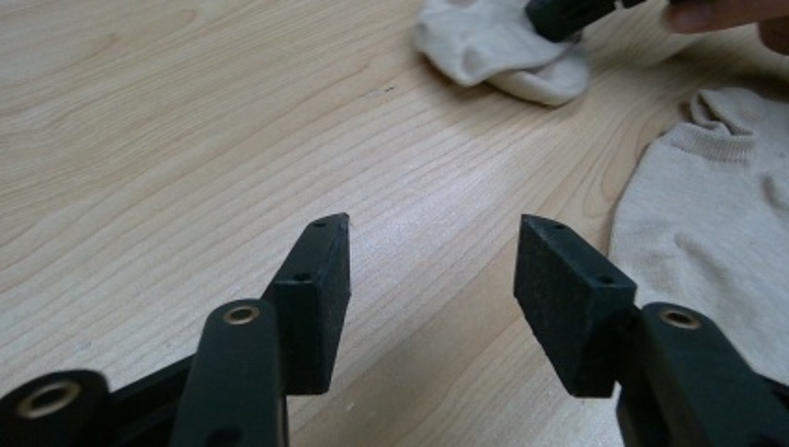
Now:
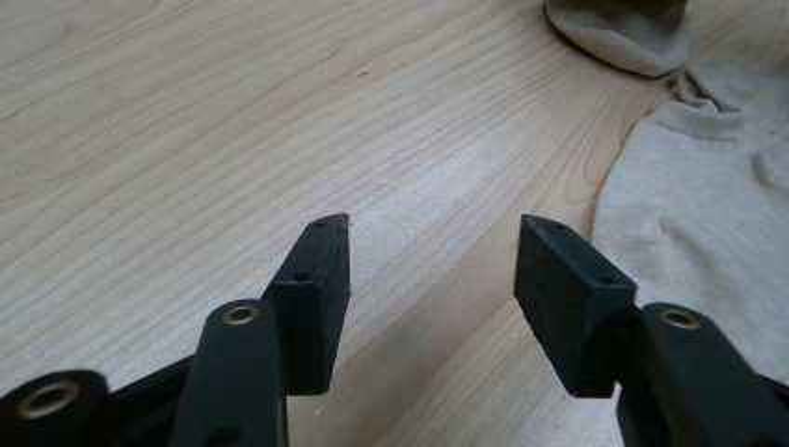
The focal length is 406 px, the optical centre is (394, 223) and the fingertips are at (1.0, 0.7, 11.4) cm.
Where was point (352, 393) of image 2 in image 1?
[381, 392]
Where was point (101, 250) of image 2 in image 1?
[143, 248]
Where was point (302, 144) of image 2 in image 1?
[333, 153]
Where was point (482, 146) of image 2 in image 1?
[503, 160]
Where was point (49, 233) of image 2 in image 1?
[95, 231]
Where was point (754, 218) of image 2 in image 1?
[765, 237]
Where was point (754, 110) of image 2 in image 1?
[765, 134]
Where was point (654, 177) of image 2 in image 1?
[668, 195]
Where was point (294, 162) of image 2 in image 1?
[326, 171]
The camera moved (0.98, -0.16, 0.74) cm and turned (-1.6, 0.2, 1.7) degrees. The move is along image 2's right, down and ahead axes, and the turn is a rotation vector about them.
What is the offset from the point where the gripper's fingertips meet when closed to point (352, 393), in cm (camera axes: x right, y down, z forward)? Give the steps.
In image 1: (381, 392)
Lens distortion: small
Corrected for the turn = (381, 392) rotated by (1.6, -0.2, -1.7) degrees = (385, 379)
Disparity in x = 385 − 352 = 33 px
Pixels from centre = 385 − 394 = -9 px
Depth = (focal length × move right − pixels from centre × move ahead) ÷ disparity = (406 × 0.98 − (-9) × 0.74) ÷ 33 = (397.88 − (-6.66)) ÷ 33 = 404.54 ÷ 33 = 12.3 cm
Right of the camera = (x − centre x) × depth ÷ focal length = (352 − 394) × 12.3 ÷ 406 = -1.3 cm
Down from the camera = (y − centre y) × depth ÷ focal length = (393 − 223) × 12.3 ÷ 406 = 5.2 cm
From the fingertips = (right, down, depth) − fingertips = (-1.3, 5.2, 12.3) − (1.0, 0.7, 11.4) = (-2.3, 4.5, 0.9) cm
Between the fingers? no
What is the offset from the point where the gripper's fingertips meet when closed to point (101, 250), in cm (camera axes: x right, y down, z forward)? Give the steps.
In image 1: (143, 248)
Lens distortion: small
Corrected for the turn = (143, 248) rotated by (1.6, -0.2, -1.7) degrees = (142, 244)
Disparity in x = 142 − 101 = 41 px
Pixels from centre = 142 − 394 = -252 px
Depth = (focal length × move right − pixels from centre × move ahead) ÷ disparity = (406 × 0.98 − (-252) × 0.74) ÷ 41 = (397.88 − (-186.48)) ÷ 41 = 584.36 ÷ 41 = 14.3 cm
Right of the camera ≈ -10.5 cm
Down from the camera ≈ 0.9 cm
From the fingertips = (right, down, depth) − fingertips = (-10.5, 0.9, 14.3) − (1.0, 0.7, 11.4) = (-11.5, 0.2, 2.9) cm
Between the fingers? no
